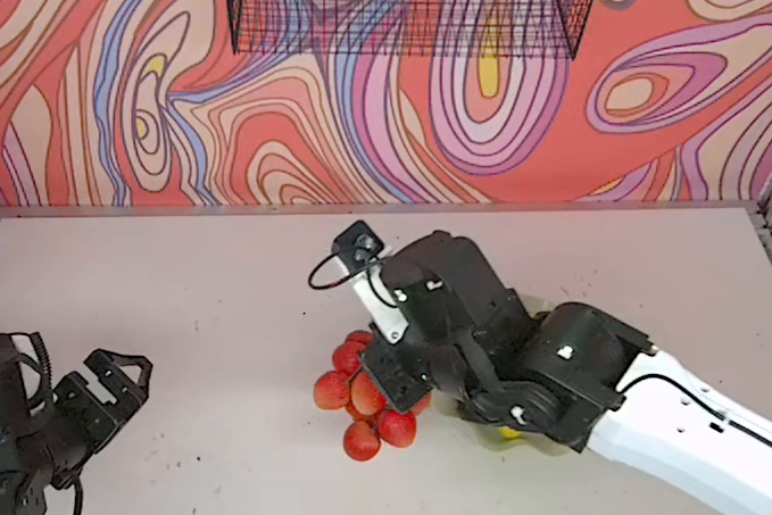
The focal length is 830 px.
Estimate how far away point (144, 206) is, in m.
1.27
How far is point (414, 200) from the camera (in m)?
1.27
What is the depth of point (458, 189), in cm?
126.7
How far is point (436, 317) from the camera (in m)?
0.55
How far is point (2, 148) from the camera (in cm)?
119.0
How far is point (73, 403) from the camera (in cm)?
73.5
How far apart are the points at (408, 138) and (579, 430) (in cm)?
75.2
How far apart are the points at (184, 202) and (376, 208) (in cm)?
29.3
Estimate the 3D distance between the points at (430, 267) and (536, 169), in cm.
75.4
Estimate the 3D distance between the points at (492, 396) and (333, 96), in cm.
70.5
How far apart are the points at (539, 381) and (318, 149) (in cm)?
76.7
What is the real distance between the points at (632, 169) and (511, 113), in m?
0.22
